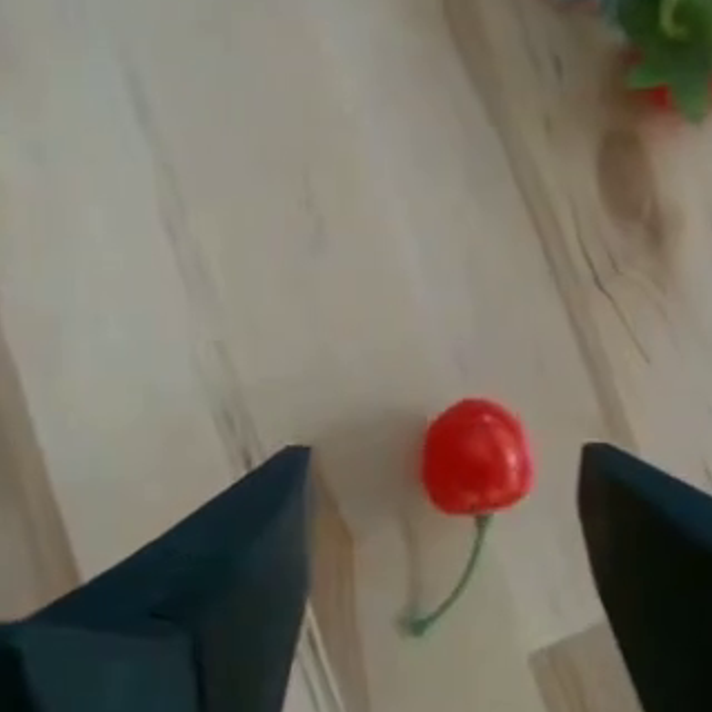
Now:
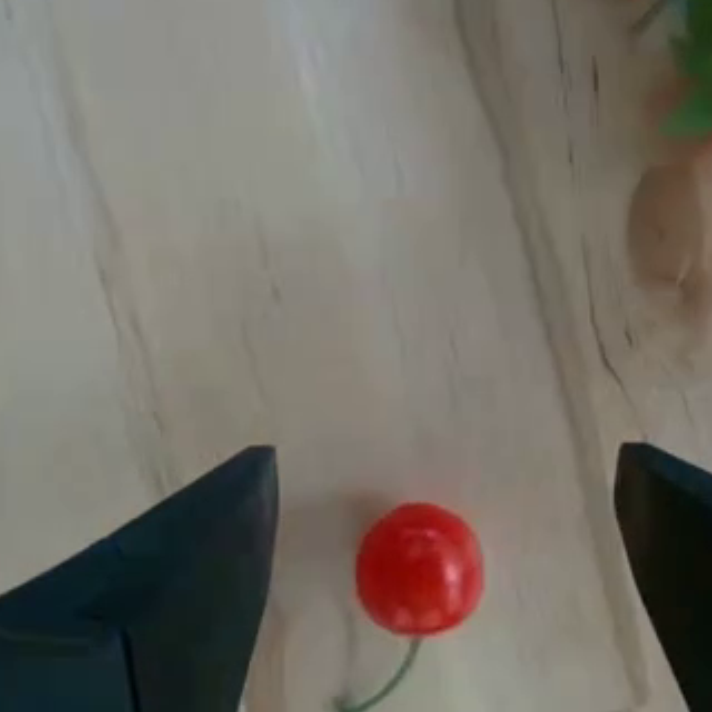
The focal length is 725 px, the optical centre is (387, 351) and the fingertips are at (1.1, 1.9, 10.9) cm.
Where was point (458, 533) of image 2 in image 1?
[509, 419]
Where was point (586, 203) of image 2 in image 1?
[563, 160]
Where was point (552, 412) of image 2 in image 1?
[561, 327]
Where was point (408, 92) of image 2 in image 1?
[417, 79]
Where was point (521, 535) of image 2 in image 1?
[550, 437]
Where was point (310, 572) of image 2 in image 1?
[371, 495]
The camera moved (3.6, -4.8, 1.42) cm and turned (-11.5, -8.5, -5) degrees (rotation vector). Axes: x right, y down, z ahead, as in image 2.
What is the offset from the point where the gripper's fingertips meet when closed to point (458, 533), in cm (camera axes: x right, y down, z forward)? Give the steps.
Same point in image 1: (509, 419)
Lens distortion: small
With the camera's turn undone = (509, 419) rotated by (11.5, 8.5, 5) degrees = (623, 288)
Disparity in y = 288 - 533 = -245 px
Pixels from centre = 288 - 351 = -63 px
Depth = (focal length * move down - pixels from centre * move ahead) / disparity = (725 * (-4.8) - (-63) * 1.42) / (-245) = (-3480 - (-89.46)) / (-245) = -3390.54 / (-245) = 13.8 cm
Right of the camera = (x - centre x) * depth / focal length = (458 - 387) * 13.8 / 725 = 1.4 cm
Down from the camera = (y - centre y) * depth / focal length = (533 - 351) * 13.8 / 725 = 3.5 cm
From the fingertips = (right, down, depth) - fingertips = (1.4, 3.5, 13.8) - (1.1, 1.9, 10.9) = (0.3, 1.6, 2.9) cm
Would the fingertips close on that exact spot? no
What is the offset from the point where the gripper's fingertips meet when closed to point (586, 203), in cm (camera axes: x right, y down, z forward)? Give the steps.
Same point in image 1: (563, 160)
Lens distortion: small
With the camera's turn undone = (563, 160) rotated by (11.5, 8.5, 5) degrees = (727, 2)
Disparity in y = 2 - 203 = -201 px
Pixels from centre = 2 - 351 = -349 px
Depth = (focal length * move down - pixels from centre * move ahead) / disparity = (725 * (-4.8) - (-349) * 1.42) / (-201) = (-3480 - (-495.58)) / (-201) = -2984.42 / (-201) = 14.8 cm
Right of the camera = (x - centre x) * depth / focal length = (586 - 387) * 14.8 / 725 = 4.1 cm
Down from the camera = (y - centre y) * depth / focal length = (203 - 351) * 14.8 / 725 = -3.0 cm
From the fingertips = (right, down, depth) - fingertips = (4.1, -3.0, 14.8) - (1.1, 1.9, 10.9) = (3.0, -4.9, 3.9) cm
Would the fingertips close on that exact spot? no
